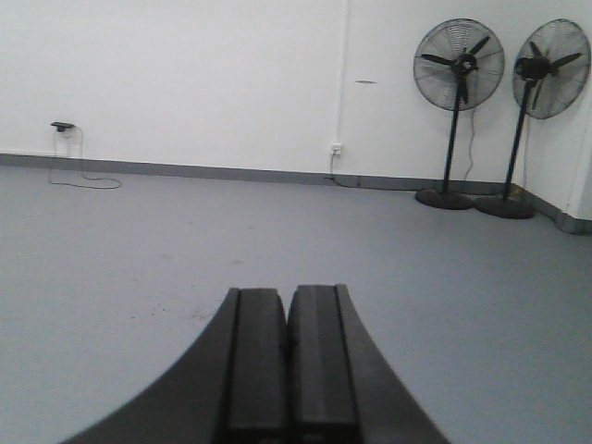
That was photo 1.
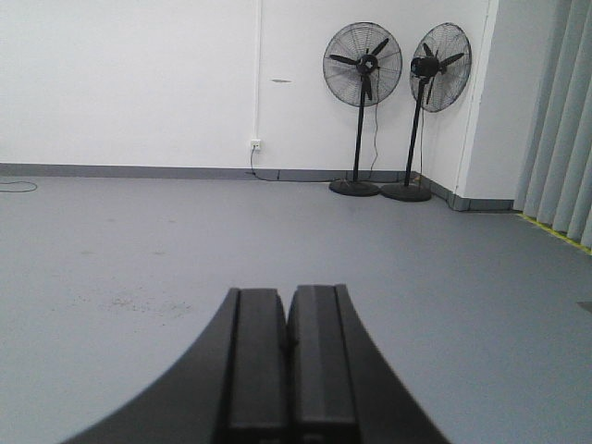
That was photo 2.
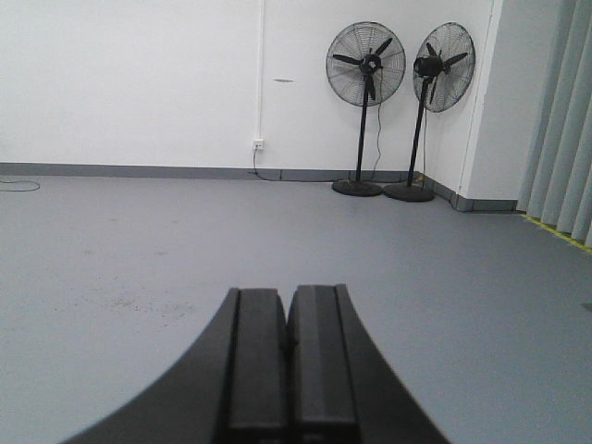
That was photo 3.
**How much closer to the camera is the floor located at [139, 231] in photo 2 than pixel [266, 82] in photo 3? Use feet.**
2.6 feet

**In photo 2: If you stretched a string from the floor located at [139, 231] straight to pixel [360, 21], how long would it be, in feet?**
6.9 feet

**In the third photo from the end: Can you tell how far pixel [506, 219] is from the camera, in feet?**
9.5 feet

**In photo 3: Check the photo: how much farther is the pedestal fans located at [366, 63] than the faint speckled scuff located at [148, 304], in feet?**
4.3 feet

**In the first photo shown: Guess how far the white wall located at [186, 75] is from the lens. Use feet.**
10.4 feet

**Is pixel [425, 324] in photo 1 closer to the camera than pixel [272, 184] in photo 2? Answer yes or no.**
Yes

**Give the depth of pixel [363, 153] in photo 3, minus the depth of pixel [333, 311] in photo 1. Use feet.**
11.2 feet

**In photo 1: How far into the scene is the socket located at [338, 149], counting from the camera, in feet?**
10.7 feet

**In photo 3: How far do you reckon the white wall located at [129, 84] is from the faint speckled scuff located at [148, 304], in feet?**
6.3 feet

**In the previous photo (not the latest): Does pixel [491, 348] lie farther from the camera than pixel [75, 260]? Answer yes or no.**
No

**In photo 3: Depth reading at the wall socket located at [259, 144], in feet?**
11.2 feet

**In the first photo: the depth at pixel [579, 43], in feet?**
8.7 feet

